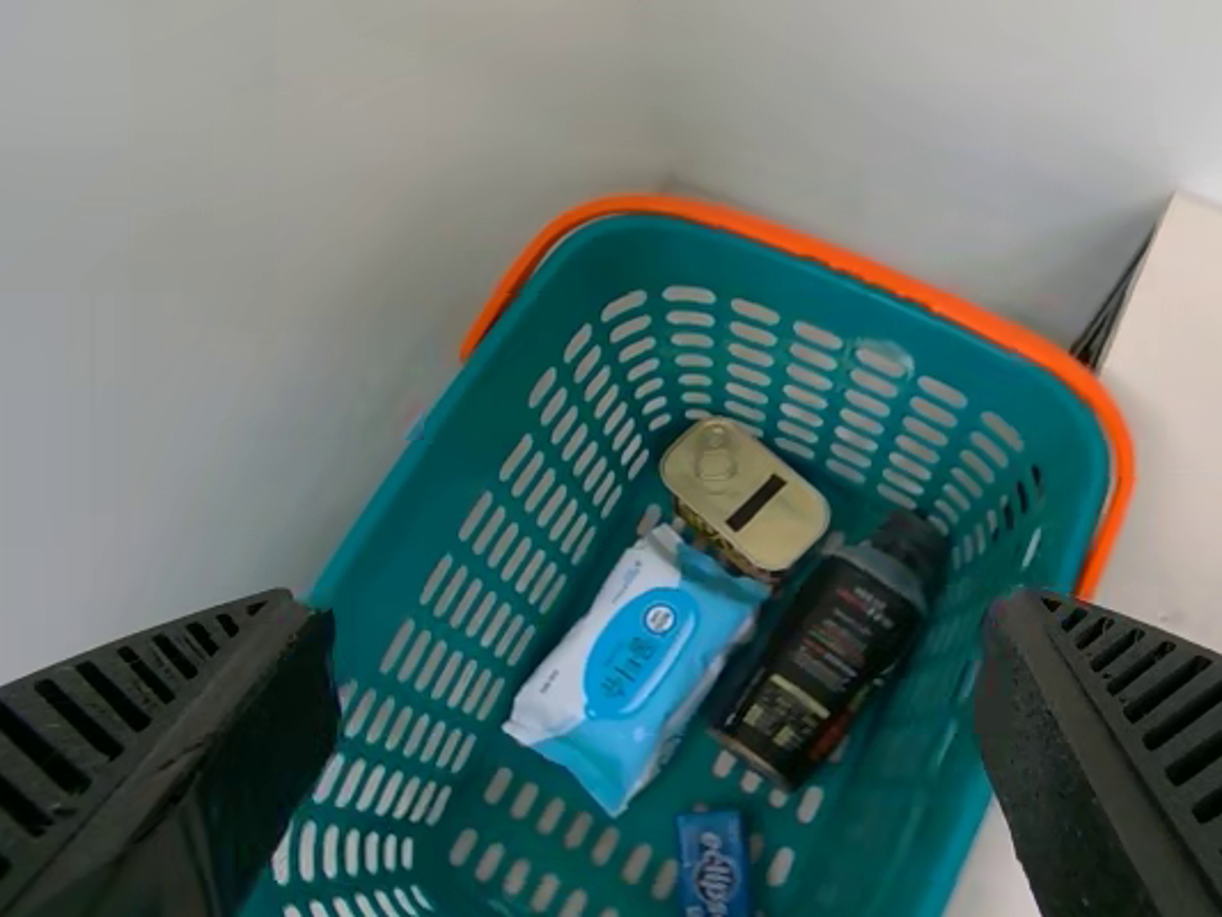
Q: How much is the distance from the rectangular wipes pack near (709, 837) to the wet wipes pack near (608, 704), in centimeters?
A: 9.0 centimeters
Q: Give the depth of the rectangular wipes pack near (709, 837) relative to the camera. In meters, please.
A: 0.479 meters
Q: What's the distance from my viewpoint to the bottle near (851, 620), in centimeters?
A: 47.2 centimeters
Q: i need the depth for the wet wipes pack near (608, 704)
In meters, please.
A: 0.477 meters
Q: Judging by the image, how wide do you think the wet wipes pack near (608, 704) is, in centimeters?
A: 7.8 centimeters
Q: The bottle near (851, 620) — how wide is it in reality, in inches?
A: 2.4 inches
